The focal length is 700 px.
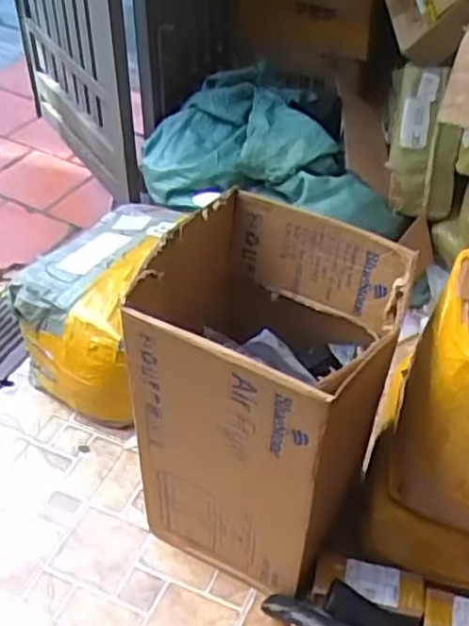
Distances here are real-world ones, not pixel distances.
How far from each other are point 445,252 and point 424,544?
38.40 inches

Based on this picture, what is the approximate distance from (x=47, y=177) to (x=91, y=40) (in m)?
0.525

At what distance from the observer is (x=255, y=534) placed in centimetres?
124.0

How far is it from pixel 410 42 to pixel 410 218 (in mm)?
449

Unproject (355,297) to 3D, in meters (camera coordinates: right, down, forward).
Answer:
(0.209, -0.026, 1.194)

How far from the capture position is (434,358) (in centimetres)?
108.4

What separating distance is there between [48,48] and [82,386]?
1.325m

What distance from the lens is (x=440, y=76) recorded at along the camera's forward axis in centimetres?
181.1

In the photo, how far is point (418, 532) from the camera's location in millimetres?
1233

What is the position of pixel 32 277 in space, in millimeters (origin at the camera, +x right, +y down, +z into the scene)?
(-451, -80, 1582)

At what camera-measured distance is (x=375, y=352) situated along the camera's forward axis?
0.947m

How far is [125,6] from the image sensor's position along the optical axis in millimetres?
2197

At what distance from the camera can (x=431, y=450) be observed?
1.128m

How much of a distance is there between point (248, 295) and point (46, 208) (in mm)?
1380

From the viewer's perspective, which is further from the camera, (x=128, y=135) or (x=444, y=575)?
(x=128, y=135)

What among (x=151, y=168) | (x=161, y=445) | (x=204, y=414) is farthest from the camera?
(x=151, y=168)

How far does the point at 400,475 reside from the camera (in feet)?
3.918

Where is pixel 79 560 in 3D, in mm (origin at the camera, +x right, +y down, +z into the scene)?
(-305, 489, 1382)

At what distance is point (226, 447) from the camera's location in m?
1.098

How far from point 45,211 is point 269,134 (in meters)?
0.955

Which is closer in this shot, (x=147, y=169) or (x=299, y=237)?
(x=299, y=237)

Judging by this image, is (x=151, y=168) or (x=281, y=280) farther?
(x=151, y=168)

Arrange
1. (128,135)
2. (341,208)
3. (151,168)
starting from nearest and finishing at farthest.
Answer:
1. (341,208)
2. (151,168)
3. (128,135)
